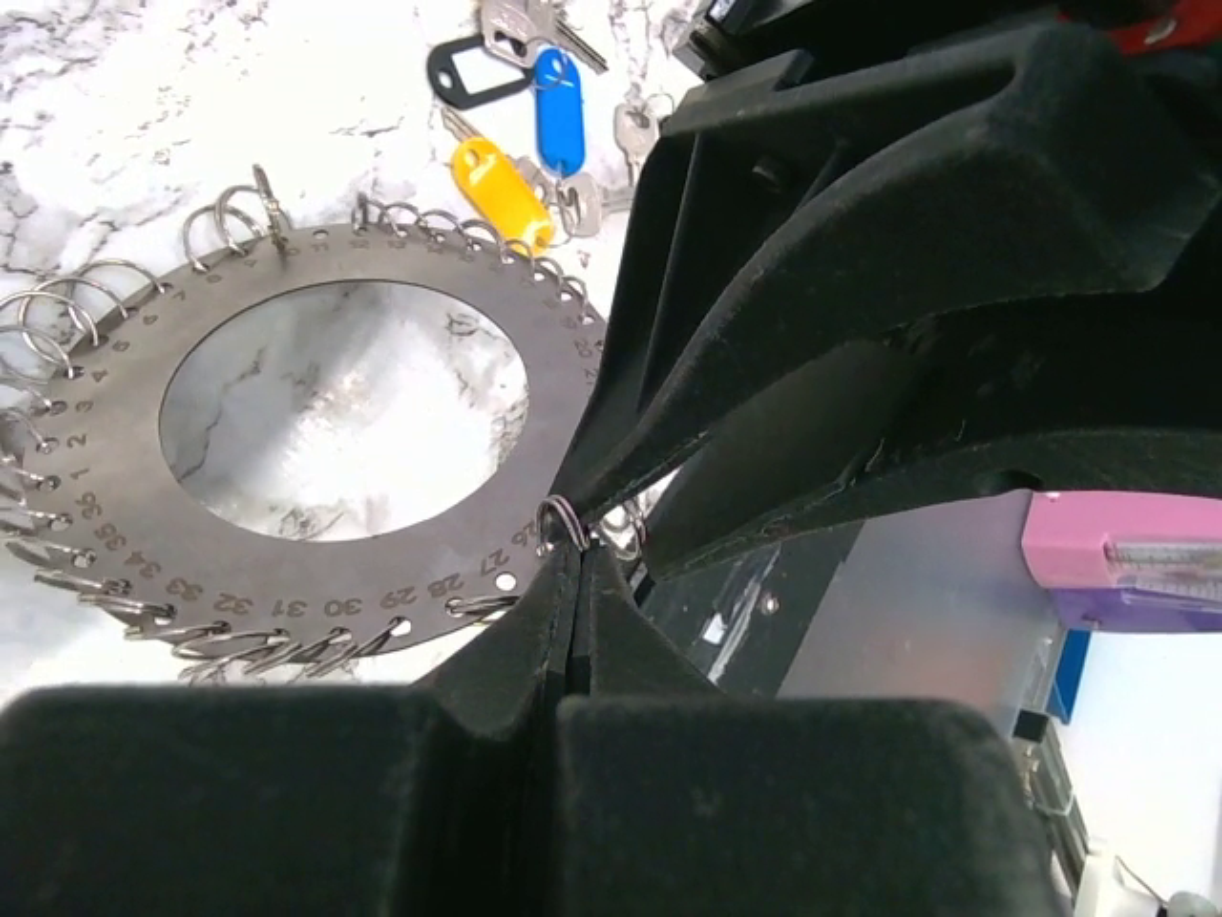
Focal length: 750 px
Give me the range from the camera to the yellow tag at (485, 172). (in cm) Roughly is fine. About 27 centimeters
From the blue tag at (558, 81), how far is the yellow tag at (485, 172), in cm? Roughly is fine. About 5 centimeters
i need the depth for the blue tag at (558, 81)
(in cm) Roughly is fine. About 29 centimeters
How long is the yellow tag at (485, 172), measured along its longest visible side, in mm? About 48 millimeters
